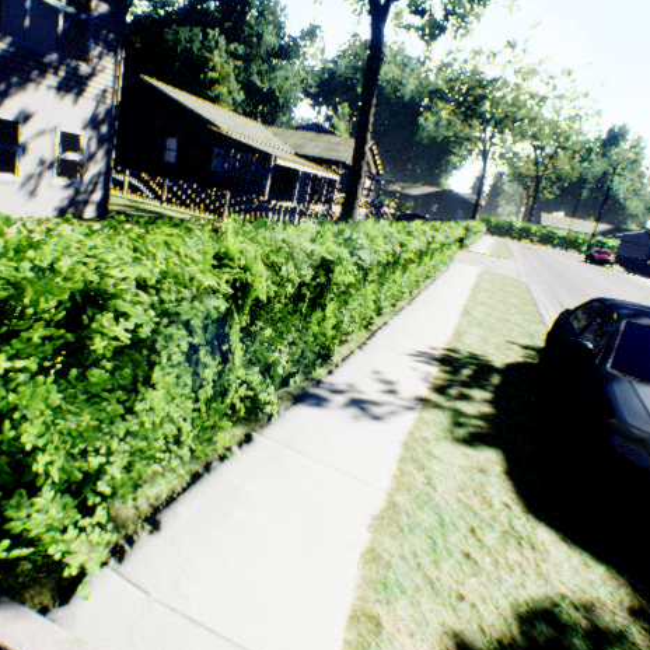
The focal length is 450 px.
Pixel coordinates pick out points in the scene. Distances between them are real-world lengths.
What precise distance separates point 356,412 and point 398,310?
526 centimetres

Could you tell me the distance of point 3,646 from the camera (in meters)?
2.04

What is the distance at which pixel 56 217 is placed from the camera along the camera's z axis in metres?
12.4

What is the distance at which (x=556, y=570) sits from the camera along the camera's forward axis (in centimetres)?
338

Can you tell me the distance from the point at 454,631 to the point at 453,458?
1.88m

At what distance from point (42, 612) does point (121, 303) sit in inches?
61.5

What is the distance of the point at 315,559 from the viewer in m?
2.93

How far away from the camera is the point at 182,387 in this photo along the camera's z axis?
288cm

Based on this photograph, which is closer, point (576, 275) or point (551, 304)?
point (551, 304)

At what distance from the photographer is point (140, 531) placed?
278 centimetres

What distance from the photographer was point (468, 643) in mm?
2658

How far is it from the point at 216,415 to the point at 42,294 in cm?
205

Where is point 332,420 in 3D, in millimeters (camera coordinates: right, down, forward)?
(60, 944, 4624)

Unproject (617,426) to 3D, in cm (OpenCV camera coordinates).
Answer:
(246, 84, 411)

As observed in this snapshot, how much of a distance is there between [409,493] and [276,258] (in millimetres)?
2185

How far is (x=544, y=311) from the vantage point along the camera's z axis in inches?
533

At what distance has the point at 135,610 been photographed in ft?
7.67

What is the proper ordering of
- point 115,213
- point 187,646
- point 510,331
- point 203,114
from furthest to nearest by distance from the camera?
point 203,114
point 115,213
point 510,331
point 187,646

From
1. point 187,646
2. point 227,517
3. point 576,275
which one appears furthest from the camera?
point 576,275

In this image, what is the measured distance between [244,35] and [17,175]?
62093 millimetres

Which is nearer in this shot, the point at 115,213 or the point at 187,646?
the point at 187,646

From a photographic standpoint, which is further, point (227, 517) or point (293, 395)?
point (293, 395)

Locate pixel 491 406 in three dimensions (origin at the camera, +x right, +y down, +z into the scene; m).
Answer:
(2.04, 0.99, 5.88)
